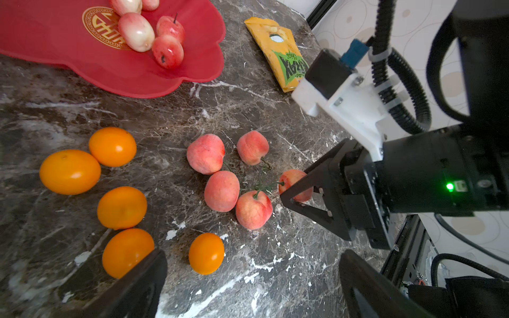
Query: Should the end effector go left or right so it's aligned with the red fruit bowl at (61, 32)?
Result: left
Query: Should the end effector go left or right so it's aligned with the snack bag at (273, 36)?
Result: right
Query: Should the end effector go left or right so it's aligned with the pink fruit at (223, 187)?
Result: left
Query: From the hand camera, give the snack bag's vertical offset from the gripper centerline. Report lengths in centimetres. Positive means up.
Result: 13.6
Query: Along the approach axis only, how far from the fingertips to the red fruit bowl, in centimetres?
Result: 15.4
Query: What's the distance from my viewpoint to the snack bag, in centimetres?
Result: 39.8
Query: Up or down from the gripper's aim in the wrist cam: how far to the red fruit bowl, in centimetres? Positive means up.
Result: 11.4
